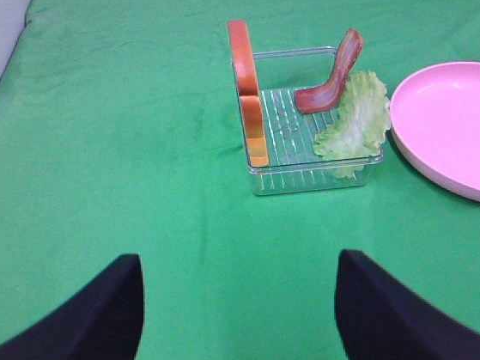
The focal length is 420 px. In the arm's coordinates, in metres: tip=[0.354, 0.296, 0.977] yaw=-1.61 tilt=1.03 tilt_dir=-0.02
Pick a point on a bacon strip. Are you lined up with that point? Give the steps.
Bacon strip: at (333, 73)
Where the gripper would land if it went straight down: below the picture
Error right in the picture: about 0.116 m
Error up in the picture: about 0.367 m
Picture right, in the arm's axes = (cos(yaw), sin(yaw)) = (cos(-1.61), sin(-1.61)) = (-0.039, -0.999)
Picture up, in the arm's axes = (-sin(yaw), cos(yaw)) = (0.999, -0.039)
Move = error right * picture right + error up * picture up = 0.116 * (-0.039, -0.999) + 0.367 * (0.999, -0.039) = (0.362, -0.130) m
Goal = tip + move = (0.354, 0.296) + (0.362, -0.130) = (0.716, 0.166) m
Length of the move = sqrt(0.362^2 + (-0.130)^2) = 0.385 m
Lined up (within 0.02 m)? 0.385 >= 0.02, so no
